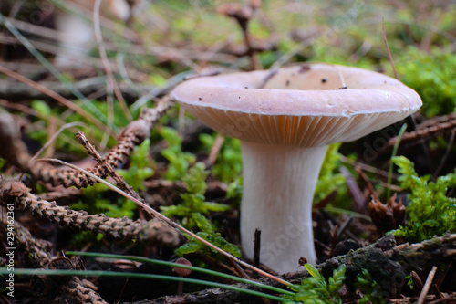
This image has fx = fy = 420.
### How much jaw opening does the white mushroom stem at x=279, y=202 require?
~0.9 inches

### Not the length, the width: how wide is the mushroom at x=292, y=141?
~2.5 inches

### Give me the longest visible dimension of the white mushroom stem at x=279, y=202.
~1.7 inches

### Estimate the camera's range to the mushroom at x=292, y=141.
~5.0 inches

